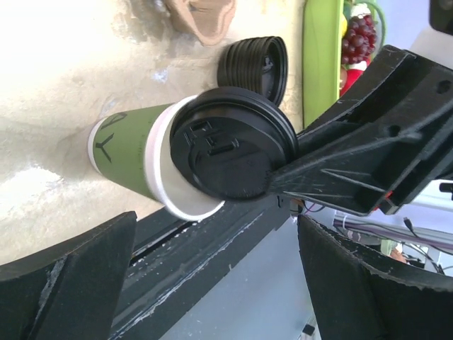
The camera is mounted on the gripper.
the black lid located at (x=231, y=137) how wide
Answer: around 0.066 meters
How far is it from the black lid located at (x=231, y=137) over to the cup located at (x=129, y=142)?
Answer: around 0.072 meters
